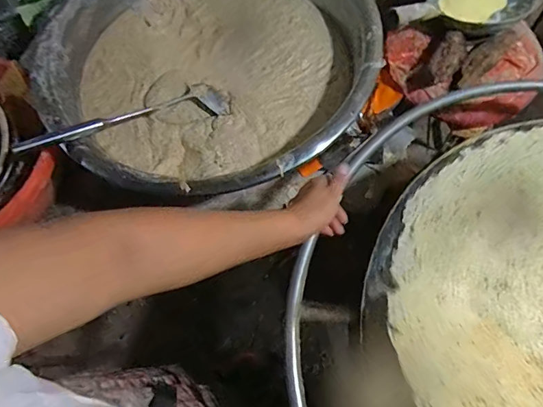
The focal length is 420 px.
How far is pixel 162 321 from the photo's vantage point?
4.530ft

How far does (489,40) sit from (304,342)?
0.959 meters

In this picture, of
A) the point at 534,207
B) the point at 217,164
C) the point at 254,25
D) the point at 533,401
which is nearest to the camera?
the point at 533,401

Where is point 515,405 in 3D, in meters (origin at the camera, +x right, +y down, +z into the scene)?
(0.244, 0.202, 0.396)

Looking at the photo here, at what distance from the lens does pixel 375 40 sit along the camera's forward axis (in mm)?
737

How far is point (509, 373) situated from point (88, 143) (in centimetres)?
68.2

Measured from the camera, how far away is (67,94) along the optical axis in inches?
31.72

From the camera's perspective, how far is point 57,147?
713mm

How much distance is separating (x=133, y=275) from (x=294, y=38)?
64.8cm

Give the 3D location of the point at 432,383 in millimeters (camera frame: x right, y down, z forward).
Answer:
(164, 182, 409)

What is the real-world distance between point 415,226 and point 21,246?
432 mm

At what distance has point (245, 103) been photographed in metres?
0.798

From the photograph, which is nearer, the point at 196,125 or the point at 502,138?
the point at 502,138

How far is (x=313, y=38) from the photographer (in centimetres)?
83.8

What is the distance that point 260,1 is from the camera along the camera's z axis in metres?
0.901

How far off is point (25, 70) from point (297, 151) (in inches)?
20.01

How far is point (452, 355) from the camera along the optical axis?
1.444ft

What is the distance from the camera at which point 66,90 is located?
2.607 ft

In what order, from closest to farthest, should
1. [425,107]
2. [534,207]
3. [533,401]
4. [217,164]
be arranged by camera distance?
1. [533,401]
2. [534,207]
3. [425,107]
4. [217,164]

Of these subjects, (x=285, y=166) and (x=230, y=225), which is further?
(x=285, y=166)

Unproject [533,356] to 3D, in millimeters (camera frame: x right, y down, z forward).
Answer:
(307, 179, 461)

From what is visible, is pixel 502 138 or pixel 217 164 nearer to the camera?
pixel 502 138

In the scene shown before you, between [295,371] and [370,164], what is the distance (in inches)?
16.90
